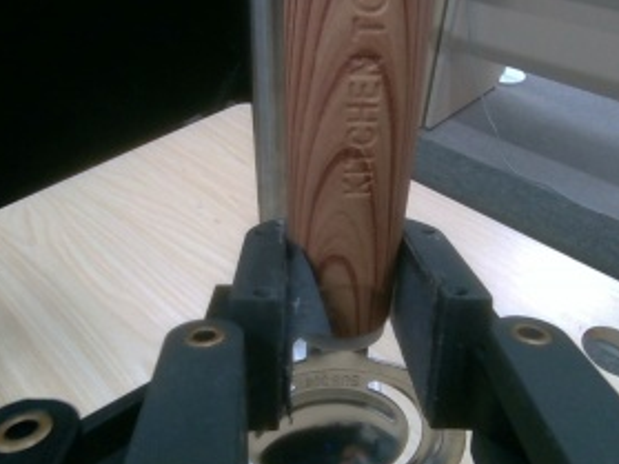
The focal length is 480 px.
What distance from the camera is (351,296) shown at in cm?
9.4

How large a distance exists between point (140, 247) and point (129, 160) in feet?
0.502

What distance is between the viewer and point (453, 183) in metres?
1.659

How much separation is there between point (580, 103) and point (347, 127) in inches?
93.37

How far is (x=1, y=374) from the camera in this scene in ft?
1.206

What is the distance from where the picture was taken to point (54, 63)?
3.501ft

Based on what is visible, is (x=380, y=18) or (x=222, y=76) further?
(x=222, y=76)

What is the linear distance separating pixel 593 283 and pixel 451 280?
1.455 ft

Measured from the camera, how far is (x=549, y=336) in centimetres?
7.1

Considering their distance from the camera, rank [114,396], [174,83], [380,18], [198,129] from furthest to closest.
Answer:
[174,83] → [198,129] → [114,396] → [380,18]

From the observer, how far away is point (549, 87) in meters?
2.177

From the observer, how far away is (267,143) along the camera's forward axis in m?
0.238

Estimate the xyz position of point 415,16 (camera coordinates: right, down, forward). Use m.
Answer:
(0.017, -0.034, 0.076)

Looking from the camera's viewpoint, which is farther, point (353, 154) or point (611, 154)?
point (611, 154)

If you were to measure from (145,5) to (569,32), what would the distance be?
1186mm

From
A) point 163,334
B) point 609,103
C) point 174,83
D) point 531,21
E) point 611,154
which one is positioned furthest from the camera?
point 609,103

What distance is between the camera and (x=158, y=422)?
0.053m

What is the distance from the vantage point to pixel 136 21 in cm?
117.1

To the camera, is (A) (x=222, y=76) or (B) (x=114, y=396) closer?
(B) (x=114, y=396)

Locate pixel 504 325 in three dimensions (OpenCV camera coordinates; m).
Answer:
(0.030, 0.014, 0.074)

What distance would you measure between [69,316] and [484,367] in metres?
0.411

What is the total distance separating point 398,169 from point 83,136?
1295 millimetres

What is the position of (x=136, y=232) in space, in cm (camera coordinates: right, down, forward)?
(-17.6, 0.0, 48.6)
